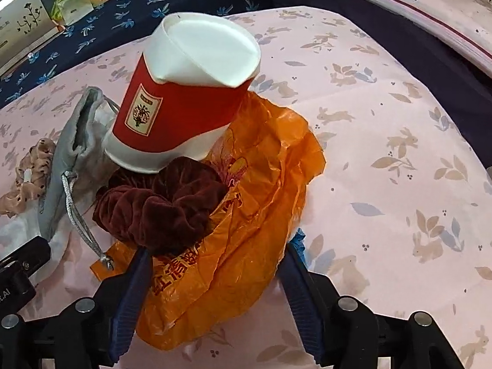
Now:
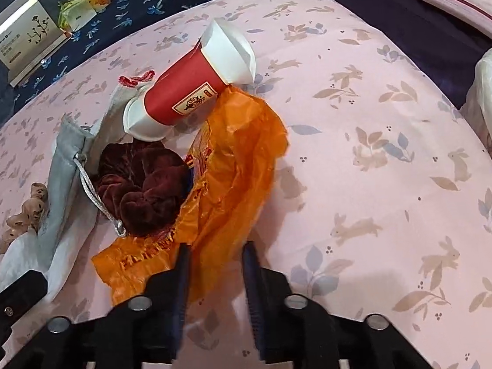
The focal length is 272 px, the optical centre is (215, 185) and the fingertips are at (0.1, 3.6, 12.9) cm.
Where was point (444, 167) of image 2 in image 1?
[486, 256]
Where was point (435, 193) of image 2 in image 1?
[478, 283]
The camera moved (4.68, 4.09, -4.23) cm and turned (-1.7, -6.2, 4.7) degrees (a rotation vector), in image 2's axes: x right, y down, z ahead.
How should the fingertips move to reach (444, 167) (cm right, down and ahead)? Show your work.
In image 1: (486, 256)
Lens distortion: too large to triangulate
Depth by eye ≈ 13.0 cm
Right of the camera ≈ 14.9 cm
Down from the camera ≈ -1.1 cm
From the fingertips = (right, down, depth) − fingertips = (14.9, -1.1, 13.0) − (0.1, 3.6, 12.9) = (14.8, -4.7, 0.1) cm
Is that point where the fingertips would close? no
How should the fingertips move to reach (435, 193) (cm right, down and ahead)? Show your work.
In image 1: (478, 283)
Lens distortion: too large to triangulate
Depth by eye ≈ 12.6 cm
Right of the camera ≈ 13.5 cm
Down from the camera ≈ 0.5 cm
From the fingertips = (right, down, depth) − fingertips = (13.5, 0.5, 12.6) − (0.1, 3.6, 12.9) = (13.4, -3.1, -0.3) cm
Is that point where the fingertips would close? no
